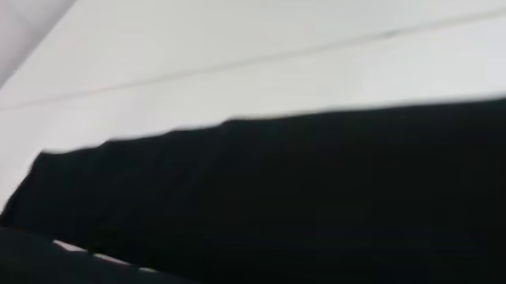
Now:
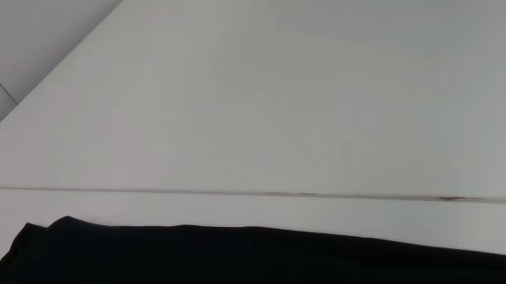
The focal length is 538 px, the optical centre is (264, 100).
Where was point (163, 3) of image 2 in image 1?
out of view
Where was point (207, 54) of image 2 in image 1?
out of view
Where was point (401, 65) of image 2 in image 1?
out of view
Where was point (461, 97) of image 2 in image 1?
out of view
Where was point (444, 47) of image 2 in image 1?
out of view
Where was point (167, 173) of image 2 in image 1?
[175, 58]
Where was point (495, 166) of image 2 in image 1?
out of view
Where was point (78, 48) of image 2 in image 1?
out of view
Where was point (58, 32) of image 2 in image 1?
out of view
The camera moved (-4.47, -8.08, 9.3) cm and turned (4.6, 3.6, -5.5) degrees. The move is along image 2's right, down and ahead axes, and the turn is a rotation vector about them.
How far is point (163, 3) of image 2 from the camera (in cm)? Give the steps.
Match in image 1: out of view, so can't triangulate
Depth by eye ≈ 93.7 cm
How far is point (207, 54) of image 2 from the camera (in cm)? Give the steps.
Match in image 1: out of view, so can't triangulate
Depth by eye ≈ 70.2 cm
